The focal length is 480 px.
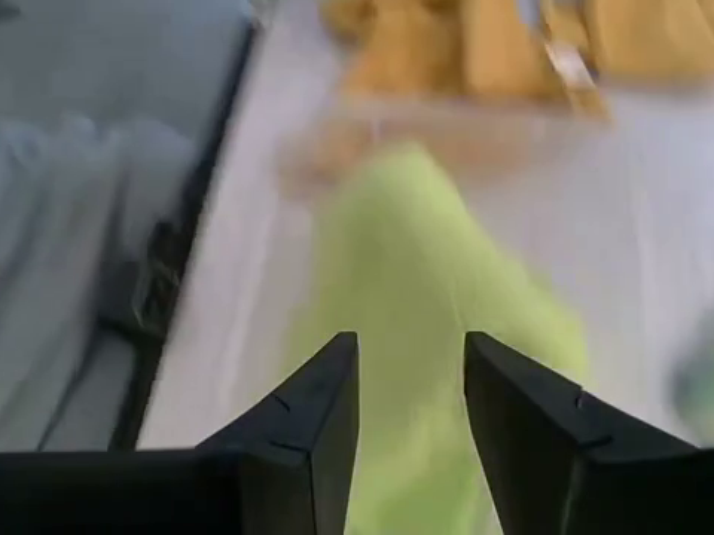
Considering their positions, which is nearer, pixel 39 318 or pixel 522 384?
pixel 522 384

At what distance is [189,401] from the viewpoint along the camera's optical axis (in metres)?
0.353

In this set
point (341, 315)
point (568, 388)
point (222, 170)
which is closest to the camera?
point (568, 388)

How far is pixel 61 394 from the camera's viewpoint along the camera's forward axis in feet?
1.558

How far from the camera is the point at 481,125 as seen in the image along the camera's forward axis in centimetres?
41.9

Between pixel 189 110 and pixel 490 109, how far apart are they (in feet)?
0.914

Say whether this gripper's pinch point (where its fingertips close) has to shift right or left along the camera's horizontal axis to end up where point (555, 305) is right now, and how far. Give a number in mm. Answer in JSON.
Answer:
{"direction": "right", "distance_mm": 134}

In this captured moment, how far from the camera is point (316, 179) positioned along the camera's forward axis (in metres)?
0.417

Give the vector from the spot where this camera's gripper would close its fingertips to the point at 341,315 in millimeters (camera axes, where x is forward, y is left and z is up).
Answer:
(238, 24, -16)

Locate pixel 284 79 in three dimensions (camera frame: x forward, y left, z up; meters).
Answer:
(0.462, 0.069, 0.180)

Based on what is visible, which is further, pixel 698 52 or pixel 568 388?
pixel 698 52

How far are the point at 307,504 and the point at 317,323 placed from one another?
0.988 ft

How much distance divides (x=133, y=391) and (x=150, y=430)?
3.3 centimetres

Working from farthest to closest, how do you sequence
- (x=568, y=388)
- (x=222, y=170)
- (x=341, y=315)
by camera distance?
(x=222, y=170)
(x=341, y=315)
(x=568, y=388)

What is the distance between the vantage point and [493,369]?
0.084 metres

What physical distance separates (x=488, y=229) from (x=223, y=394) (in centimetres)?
24.1

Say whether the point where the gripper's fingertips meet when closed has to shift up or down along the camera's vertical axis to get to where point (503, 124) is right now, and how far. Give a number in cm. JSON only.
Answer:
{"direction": "up", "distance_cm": 14.5}

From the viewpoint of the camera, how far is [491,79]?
39.7 centimetres

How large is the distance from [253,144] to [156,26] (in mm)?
200

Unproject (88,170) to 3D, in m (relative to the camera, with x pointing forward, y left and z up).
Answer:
(0.558, 0.308, 0.112)

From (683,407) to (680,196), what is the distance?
0.561 feet

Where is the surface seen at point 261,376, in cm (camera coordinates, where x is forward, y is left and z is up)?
(35.7, 7.0, -8.1)

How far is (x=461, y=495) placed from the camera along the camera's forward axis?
0.294m

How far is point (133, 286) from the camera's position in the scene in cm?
33.8

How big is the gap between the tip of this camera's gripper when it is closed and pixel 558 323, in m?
0.270

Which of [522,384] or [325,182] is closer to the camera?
[522,384]

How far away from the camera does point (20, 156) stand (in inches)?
21.60
